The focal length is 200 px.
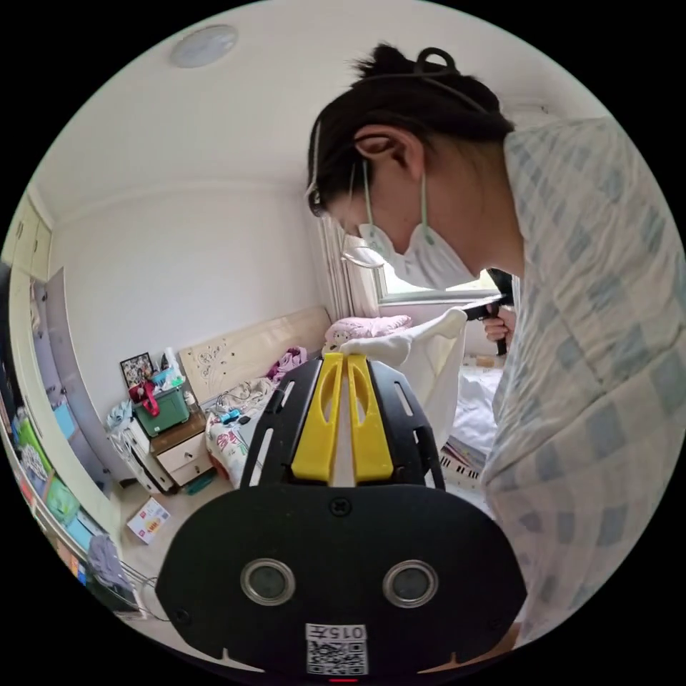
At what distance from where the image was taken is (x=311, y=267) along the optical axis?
8.988 feet

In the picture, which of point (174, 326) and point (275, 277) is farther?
point (275, 277)

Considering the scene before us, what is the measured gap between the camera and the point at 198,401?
1.678m

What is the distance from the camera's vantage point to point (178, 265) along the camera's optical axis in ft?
4.860

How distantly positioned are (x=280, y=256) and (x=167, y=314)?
1519mm

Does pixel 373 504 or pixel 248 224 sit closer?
pixel 373 504

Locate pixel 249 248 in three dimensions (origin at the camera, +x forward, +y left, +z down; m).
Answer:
(2.038, 1.149, -1.196)

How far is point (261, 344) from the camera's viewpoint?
2.231 metres

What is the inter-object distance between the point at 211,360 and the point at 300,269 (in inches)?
64.83

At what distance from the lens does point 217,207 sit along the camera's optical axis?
1.639m

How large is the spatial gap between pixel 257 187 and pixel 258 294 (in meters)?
1.456

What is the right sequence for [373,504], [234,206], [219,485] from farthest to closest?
[234,206]
[219,485]
[373,504]

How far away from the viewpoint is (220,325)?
6.290ft

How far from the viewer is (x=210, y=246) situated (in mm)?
1694

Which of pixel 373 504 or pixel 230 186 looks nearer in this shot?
pixel 373 504

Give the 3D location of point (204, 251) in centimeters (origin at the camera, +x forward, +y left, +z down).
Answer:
(165.5, 151.2, -103.2)

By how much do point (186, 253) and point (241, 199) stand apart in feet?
3.186

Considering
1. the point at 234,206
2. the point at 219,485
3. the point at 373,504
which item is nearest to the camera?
the point at 373,504

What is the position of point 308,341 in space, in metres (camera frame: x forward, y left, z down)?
(2.659, 0.517, -0.112)

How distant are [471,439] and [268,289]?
2.456m

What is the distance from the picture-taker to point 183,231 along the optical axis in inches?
56.48

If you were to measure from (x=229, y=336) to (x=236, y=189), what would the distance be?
1.800 metres

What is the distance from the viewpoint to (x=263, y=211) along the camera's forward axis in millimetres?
2067
